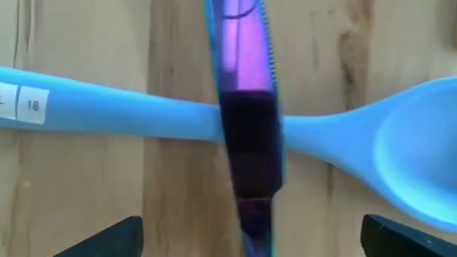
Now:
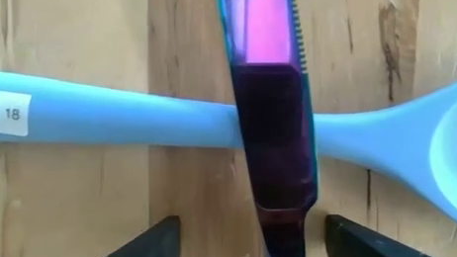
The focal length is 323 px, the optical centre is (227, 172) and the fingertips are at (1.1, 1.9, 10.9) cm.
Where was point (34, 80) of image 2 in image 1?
[50, 78]
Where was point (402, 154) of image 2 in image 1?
[354, 151]
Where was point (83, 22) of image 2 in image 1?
[95, 34]
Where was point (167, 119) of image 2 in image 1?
[162, 115]
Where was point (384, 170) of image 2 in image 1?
[341, 165]
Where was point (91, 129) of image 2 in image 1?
[98, 121]
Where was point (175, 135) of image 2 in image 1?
[168, 129]
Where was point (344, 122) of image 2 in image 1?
[309, 122]
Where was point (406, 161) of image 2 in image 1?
[358, 158]
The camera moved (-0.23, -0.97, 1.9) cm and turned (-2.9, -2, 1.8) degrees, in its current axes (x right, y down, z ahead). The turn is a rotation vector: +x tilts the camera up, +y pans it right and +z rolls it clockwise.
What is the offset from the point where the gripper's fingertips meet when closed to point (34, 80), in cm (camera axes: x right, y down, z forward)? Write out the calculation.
In image 1: (50, 78)
Lens distortion: small
Without the rotation = (50, 78) rotated by (2.9, 2, -1.8) degrees = (59, 67)
Disparity in x = 59 − 34 = 25 px
Pixels from centre = 59 − 227 = -168 px
Depth = (focal length × move right − pixels from centre × move ahead) / disparity = (323 × (-0.23) − (-168) × 1.9) / 25 = (-74.29 − (-319.2)) / 25 = 244.91 / 25 = 9.8 cm
Right of the camera = (x − centre x) × depth / focal length = (34 − 227) × 9.8 / 323 = -5.9 cm
Down from the camera = (y − centre y) × depth / focal length = (80 − 172) × 9.8 / 323 = -2.8 cm
Offset = (right, down, depth) − fingertips = (-5.9, -2.8, 9.8) − (1.1, 1.9, 10.9) = (-7.0, -4.7, -1.1) cm
Between the fingers? no
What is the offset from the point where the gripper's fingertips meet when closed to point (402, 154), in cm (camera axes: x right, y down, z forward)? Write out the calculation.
In image 1: (354, 151)
Lens distortion: small
Without the rotation = (354, 151) rotated by (2.9, 2, -1.8) degrees = (367, 130)
Disparity in x = 367 − 402 = -35 px
Pixels from centre = 367 − 227 = 140 px
Depth = (focal length × move right − pixels from centre × move ahead) / disparity = (323 × (-0.23) − 140 × 1.9) / (-35) = (-74.29 − 266) / (-35) = -340.29 / (-35) = 9.7 cm
Right of the camera = (x − centre x) × depth / focal length = (402 − 227) × 9.7 / 323 = 5.3 cm
Down from the camera = (y − centre y) × depth / focal length = (154 − 172) × 9.7 / 323 = -0.5 cm
Offset = (right, down, depth) − fingertips = (5.3, -0.5, 9.7) − (1.1, 1.9, 10.9) = (4.2, -2.4, -1.2) cm
Between the fingers? no
